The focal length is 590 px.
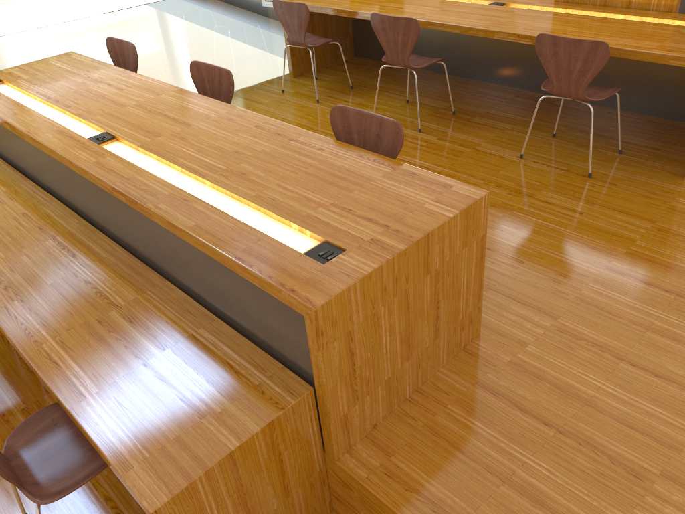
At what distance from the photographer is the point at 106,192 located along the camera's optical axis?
2.26 meters

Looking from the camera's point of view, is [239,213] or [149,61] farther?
[149,61]

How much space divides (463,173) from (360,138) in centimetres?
111

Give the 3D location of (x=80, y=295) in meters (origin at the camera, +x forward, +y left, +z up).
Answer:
(2.14, 0.94, -0.14)

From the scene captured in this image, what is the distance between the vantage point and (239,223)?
1.85 m

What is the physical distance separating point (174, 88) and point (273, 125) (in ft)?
2.71

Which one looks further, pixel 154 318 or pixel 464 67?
pixel 464 67

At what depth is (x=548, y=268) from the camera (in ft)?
8.28

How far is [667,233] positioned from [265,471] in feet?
6.80

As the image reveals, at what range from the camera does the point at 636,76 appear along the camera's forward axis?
3.68 meters

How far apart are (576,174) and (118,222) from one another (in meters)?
2.32

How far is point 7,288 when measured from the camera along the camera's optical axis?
222 cm

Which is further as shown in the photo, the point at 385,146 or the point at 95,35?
the point at 95,35

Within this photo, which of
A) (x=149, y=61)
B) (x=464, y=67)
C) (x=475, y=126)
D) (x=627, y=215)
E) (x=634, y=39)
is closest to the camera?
(x=627, y=215)

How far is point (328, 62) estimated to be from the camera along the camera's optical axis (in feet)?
17.0

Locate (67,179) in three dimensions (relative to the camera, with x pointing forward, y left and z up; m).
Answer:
(2.56, 1.19, 0.33)

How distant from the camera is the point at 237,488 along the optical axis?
1593 mm

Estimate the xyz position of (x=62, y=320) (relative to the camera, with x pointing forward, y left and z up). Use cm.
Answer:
(203, 96, -22)

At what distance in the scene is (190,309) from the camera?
202 cm

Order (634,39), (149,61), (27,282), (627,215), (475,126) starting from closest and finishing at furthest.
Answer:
(27,282), (627,215), (634,39), (475,126), (149,61)

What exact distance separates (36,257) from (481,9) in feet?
10.1

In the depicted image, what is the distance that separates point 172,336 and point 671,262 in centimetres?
202

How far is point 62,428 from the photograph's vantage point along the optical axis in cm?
193
